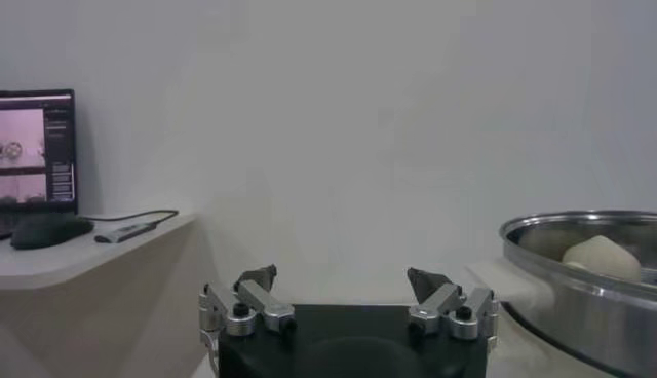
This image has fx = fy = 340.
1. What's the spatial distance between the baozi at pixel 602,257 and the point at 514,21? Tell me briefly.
Approximately 44.7 cm.
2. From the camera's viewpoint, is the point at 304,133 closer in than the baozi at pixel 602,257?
Nope.
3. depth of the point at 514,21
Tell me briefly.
Its depth is about 61.1 cm.
